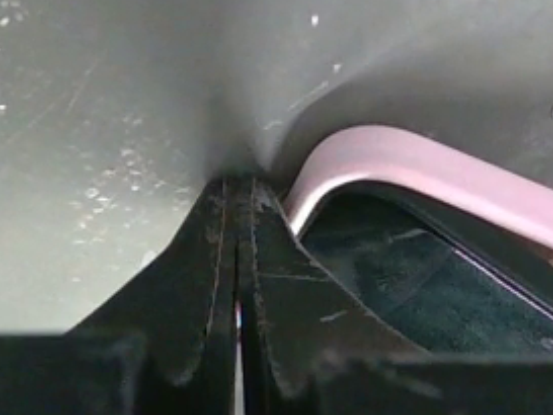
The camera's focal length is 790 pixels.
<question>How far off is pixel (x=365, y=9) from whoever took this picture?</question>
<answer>The depth is 4.5 inches.</answer>
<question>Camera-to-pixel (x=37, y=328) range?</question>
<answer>7.3 inches, roughly.</answer>
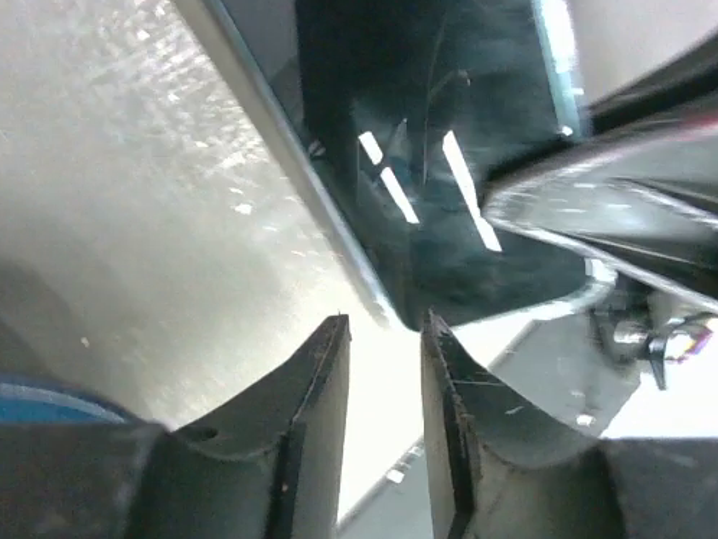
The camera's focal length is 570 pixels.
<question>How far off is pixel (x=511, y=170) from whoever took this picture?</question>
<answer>The depth is 6.3 inches.</answer>
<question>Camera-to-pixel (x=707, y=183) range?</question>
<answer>5.8 inches, roughly.</answer>
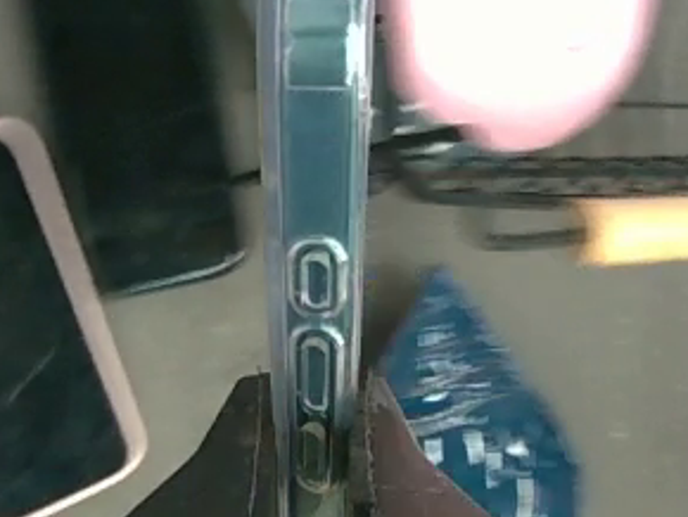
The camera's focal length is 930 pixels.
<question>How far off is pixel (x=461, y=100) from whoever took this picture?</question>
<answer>The depth is 16.1 inches.</answer>
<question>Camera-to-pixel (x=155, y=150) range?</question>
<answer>15.2 inches, roughly.</answer>
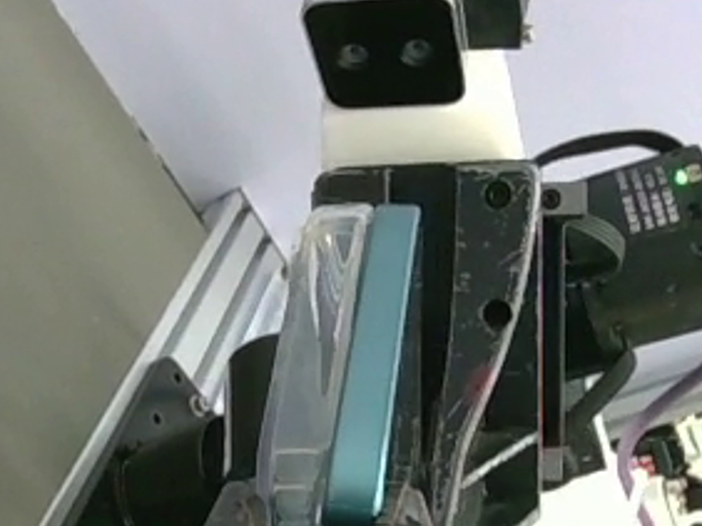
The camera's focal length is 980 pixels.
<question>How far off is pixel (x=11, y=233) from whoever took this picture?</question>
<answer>The depth is 20.0 inches.</answer>
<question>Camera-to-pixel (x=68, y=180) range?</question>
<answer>22.6 inches, roughly.</answer>
